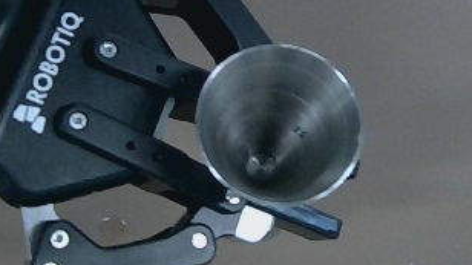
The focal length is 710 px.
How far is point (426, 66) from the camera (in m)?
0.446
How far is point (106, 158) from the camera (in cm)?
22.1
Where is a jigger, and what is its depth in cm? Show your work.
Pixel: (276, 109)
Edges: (196, 124), (359, 124)
Size in the image = 359 - 196 = 163 px
Actual size ≈ 4.8 cm
Distance = focal length × actual size / size in the image = 710 × 4.8 / 163 = 20.9 cm
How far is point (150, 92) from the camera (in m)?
0.231
